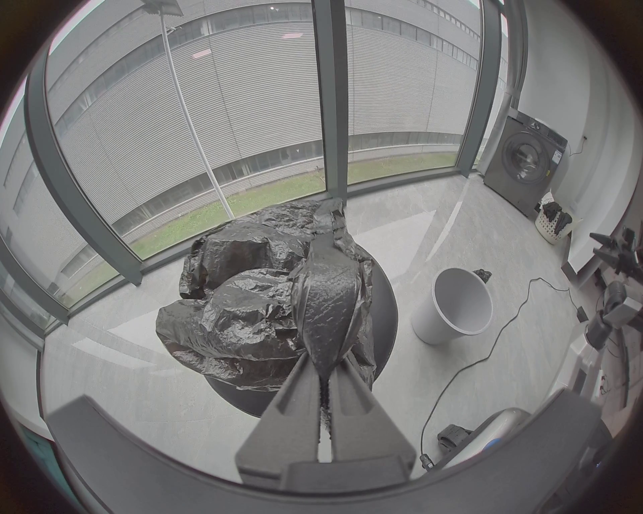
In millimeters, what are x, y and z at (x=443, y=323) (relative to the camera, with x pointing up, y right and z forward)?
(-184, 343, 413)

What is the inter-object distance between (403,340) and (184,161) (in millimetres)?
1206

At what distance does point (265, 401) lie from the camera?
15.1 cm

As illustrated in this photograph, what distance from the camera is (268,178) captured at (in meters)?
0.865

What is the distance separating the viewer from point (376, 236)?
35.36 inches

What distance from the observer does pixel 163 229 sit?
30.30 inches

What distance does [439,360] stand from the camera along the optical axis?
1.670 feet

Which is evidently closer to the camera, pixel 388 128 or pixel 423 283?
pixel 423 283

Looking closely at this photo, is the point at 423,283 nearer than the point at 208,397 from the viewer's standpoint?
No

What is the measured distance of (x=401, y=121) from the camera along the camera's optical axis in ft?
2.854

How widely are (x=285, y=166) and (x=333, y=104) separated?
1.290ft

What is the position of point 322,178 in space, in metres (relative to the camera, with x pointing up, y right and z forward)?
(0.482, 0.004, 0.996)

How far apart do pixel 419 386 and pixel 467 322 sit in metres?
0.282

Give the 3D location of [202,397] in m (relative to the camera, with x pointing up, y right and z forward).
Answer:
(-0.514, -0.441, 0.456)

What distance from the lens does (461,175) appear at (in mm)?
1351

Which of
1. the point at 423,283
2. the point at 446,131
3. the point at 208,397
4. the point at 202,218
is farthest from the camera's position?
the point at 446,131

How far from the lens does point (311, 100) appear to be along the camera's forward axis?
0.643 metres

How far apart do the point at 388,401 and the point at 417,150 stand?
1.525m

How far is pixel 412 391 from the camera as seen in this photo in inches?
18.17

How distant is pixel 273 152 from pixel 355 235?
0.606m

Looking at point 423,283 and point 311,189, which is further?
point 311,189

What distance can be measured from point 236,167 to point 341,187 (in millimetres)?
592

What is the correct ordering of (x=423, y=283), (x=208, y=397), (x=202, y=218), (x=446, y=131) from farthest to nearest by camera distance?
(x=446, y=131), (x=202, y=218), (x=423, y=283), (x=208, y=397)
